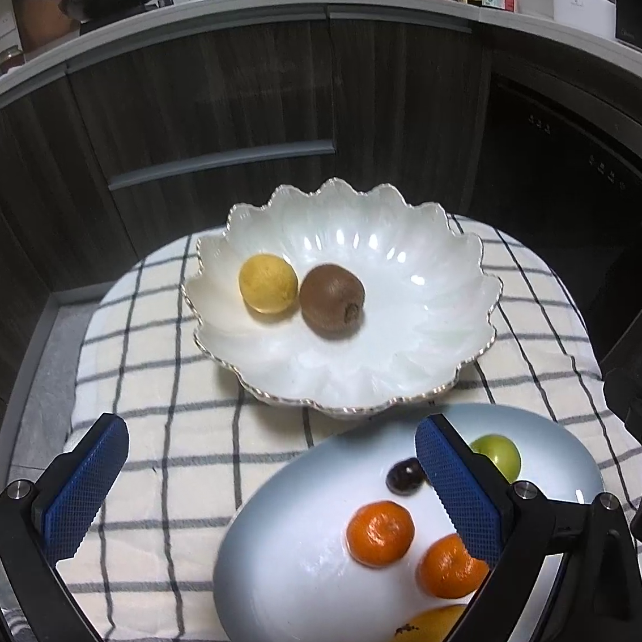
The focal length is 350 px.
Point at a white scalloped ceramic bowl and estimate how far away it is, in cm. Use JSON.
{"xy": [417, 330], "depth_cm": 31.8}
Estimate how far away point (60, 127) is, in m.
0.657
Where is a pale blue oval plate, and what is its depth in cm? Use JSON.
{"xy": [293, 578], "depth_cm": 19.3}
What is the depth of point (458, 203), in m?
0.912
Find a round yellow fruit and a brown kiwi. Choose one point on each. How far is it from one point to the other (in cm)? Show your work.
Round yellow fruit: pixel (268, 283), depth ≈ 31.8 cm
Brown kiwi: pixel (330, 300), depth ≈ 29.9 cm
Difference across the image ≈ 5.7 cm
Depth difference = 31.8 - 29.9 = 1.9 cm
Total distance = √(difference across the image² + depth difference²) = √(5.7² + 1.9²) = 6.0 cm
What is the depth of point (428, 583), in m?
0.158
